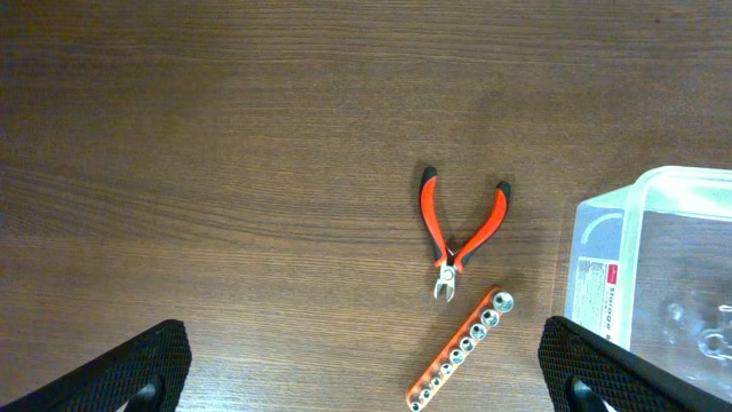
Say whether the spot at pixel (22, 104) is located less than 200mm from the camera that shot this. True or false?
False
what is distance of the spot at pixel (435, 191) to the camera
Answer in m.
Around 0.323m
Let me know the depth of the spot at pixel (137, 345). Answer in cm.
Around 7.6cm
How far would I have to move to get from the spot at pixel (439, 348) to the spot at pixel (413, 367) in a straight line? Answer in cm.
Around 2.8cm
